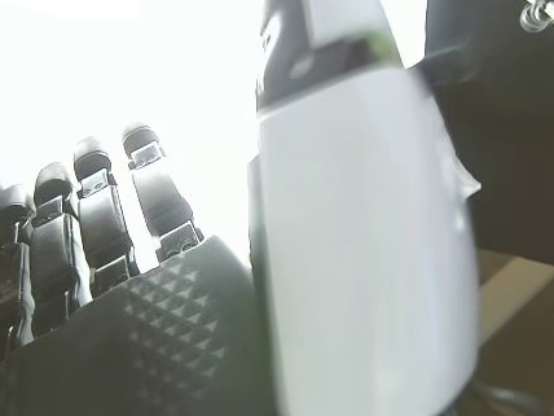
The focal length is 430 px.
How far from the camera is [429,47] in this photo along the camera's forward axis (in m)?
0.619

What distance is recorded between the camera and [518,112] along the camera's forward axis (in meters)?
0.713

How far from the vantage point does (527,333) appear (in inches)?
84.55

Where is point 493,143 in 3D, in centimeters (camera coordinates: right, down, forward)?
(35.3, -10.4, 74.1)

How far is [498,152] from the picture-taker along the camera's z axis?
29.83 inches

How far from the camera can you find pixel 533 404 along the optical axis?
75.35 inches

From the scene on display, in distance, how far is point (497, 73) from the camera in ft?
2.203

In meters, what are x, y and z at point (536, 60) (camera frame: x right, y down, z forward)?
(0.377, -0.213, 0.675)

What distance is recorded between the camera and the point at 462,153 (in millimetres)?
762

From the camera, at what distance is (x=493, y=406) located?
192.4cm

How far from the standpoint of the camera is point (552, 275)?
233.6 centimetres
